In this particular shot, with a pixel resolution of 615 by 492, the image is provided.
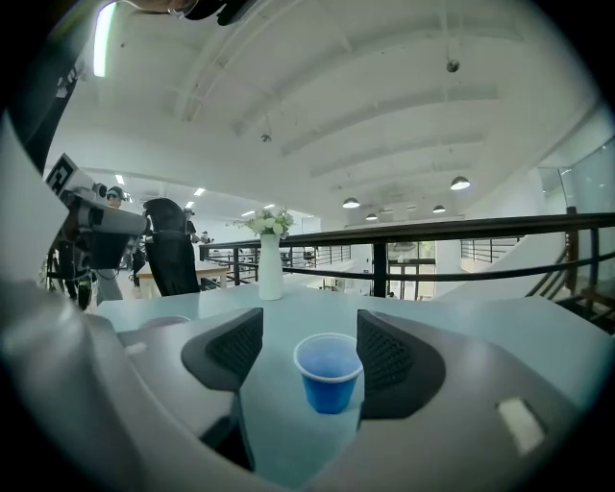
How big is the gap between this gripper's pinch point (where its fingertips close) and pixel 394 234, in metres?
0.635

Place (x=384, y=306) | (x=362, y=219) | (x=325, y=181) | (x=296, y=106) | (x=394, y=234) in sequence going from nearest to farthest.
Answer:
(x=384, y=306)
(x=394, y=234)
(x=296, y=106)
(x=325, y=181)
(x=362, y=219)

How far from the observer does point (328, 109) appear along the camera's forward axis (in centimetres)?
240.4

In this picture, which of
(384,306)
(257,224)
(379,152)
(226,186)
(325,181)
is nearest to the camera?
(384,306)

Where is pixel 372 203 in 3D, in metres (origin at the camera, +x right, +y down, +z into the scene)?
(2.657, -1.599, 5.676)

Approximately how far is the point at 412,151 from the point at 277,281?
16.042 feet

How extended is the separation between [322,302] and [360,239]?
1.232 ft

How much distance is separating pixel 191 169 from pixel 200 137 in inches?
27.90

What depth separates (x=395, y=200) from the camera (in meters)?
5.164

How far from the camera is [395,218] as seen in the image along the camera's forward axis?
5600mm

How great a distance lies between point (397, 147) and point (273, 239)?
4.561 m

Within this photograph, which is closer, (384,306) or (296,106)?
(384,306)

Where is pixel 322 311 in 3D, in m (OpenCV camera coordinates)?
(0.041, 0.210, 0.408)

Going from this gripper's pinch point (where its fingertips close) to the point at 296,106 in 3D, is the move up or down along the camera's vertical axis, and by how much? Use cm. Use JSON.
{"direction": "up", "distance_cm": 278.0}

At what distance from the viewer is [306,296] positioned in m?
0.547

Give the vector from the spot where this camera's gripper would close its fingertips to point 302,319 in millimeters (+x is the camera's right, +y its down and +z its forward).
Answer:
(-10, 156, 256)

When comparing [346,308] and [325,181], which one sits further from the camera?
[325,181]

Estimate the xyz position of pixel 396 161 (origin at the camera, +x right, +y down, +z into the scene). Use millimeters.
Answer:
(2685, -2439, 3733)

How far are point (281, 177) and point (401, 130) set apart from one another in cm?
344.5

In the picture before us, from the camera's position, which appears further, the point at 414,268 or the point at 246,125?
the point at 414,268

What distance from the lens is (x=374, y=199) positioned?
18.041 ft

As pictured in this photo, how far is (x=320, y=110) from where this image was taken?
243.1cm

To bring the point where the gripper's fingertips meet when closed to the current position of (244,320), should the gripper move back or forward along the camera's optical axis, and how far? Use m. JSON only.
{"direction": "back", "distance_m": 0.040}

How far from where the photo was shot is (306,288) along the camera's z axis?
0.645 m

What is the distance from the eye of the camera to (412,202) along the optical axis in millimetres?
4864

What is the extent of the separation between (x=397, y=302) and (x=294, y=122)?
12.358 ft

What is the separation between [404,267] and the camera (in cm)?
598.1
